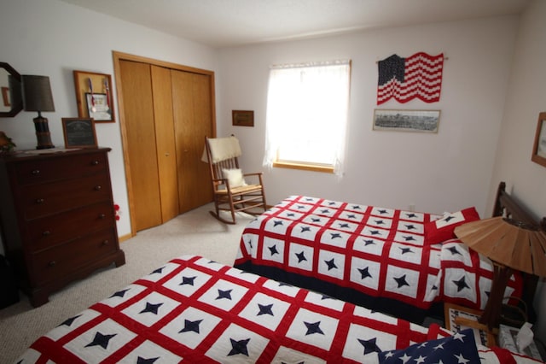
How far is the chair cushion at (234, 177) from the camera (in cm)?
405.5
